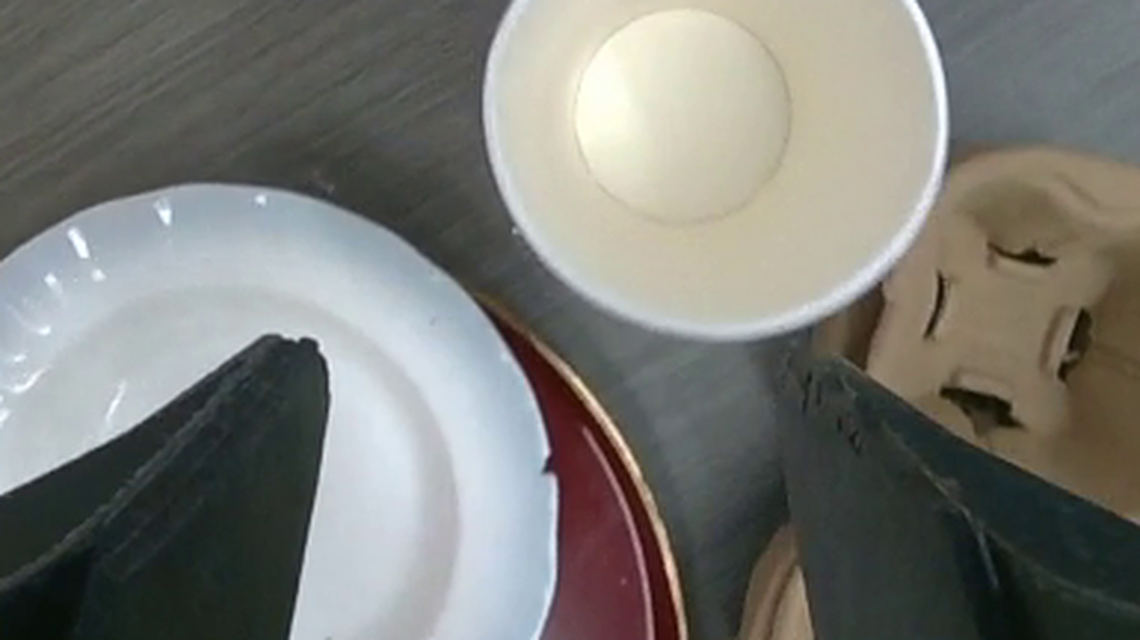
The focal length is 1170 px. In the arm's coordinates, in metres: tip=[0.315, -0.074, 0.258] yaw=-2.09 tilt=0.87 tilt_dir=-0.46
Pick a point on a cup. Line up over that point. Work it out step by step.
Cup: pixel (721, 84)
Going straight down, the gripper lands at: (600, 264)
Gap right in the image ≈ 0.031 m
Gap up in the image ≈ 0.047 m
Image right, in the arm's axes = (cos(yaw), sin(yaw)) = (cos(-2.09), sin(-2.09)) = (-0.496, -0.868)
Image up, in the arm's axes = (-sin(yaw), cos(yaw)) = (0.868, -0.496)
Move = gap right · image right + gap up · image up = 0.031 · (-0.496, -0.868) + 0.047 · (0.868, -0.496) = (0.025, -0.050) m
Target = tip + move = (0.315, -0.074) + (0.025, -0.050) = (0.340, -0.124) m
Distance to move = √(0.025² + (-0.050)²) = 0.056 m
Lined up before the move (within 0.02 m)? 0.056 ≥ 0.02, so no
